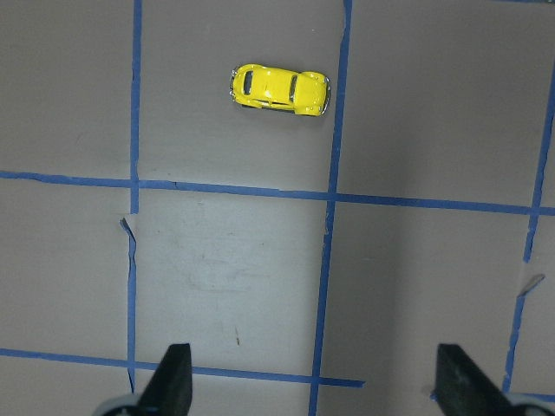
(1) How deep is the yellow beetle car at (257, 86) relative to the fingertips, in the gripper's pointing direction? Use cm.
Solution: 29.7 cm
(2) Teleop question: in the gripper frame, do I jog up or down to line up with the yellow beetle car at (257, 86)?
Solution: up
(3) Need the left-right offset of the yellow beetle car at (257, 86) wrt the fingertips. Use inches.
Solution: 1.5 in left
